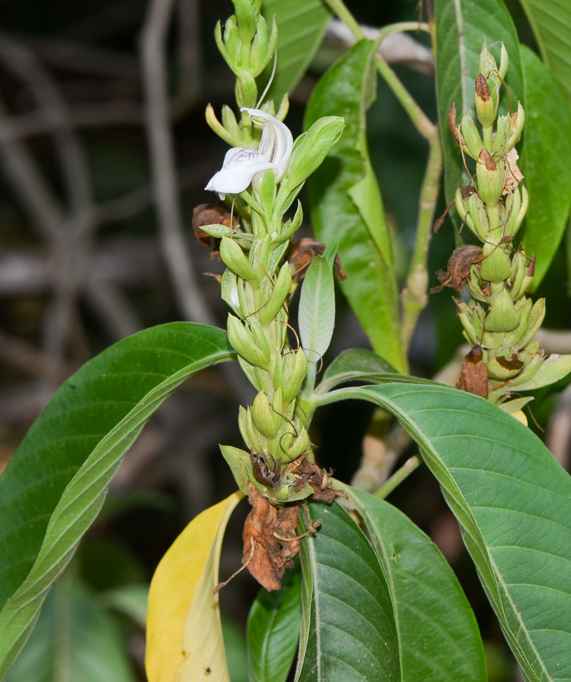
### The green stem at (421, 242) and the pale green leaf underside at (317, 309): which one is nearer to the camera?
The pale green leaf underside.

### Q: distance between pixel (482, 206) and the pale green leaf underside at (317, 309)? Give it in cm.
4.6 cm.

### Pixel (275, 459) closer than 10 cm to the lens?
No.

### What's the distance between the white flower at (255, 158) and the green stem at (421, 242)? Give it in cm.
10.1 cm.

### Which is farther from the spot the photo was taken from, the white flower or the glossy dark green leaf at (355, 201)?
The glossy dark green leaf.

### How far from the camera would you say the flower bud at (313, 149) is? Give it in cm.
22.4 cm.

